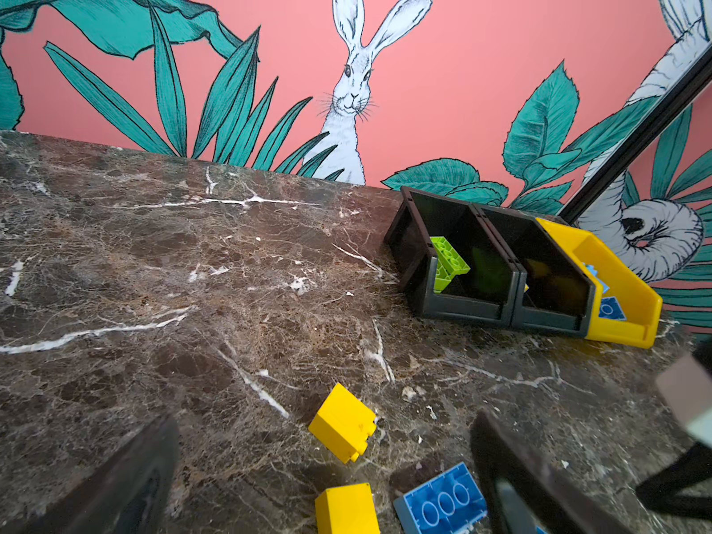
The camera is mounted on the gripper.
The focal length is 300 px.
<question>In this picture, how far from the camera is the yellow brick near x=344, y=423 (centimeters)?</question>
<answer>23.5 centimeters</answer>
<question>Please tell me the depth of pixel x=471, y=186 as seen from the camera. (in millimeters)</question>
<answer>720 millimeters</answer>
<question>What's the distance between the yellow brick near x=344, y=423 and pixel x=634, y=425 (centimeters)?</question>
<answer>37.1 centimeters</answer>
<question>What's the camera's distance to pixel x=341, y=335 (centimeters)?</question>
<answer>32.7 centimeters</answer>
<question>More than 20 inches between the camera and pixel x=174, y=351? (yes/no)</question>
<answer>no</answer>
